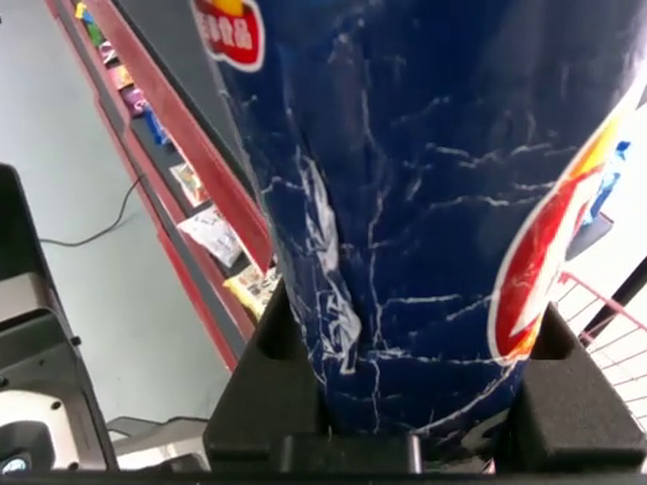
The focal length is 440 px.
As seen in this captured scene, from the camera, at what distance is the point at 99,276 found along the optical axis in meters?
1.29

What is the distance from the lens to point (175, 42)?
46.2cm

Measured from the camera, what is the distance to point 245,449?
0.230ft

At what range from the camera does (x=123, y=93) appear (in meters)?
1.05

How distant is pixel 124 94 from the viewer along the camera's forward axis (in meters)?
1.04

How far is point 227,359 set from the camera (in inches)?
41.67

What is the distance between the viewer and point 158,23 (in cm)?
49.1

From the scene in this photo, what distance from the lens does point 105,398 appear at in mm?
1092

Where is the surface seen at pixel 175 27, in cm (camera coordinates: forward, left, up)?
(48.3, 15.6, 22.9)

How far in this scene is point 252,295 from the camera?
678mm
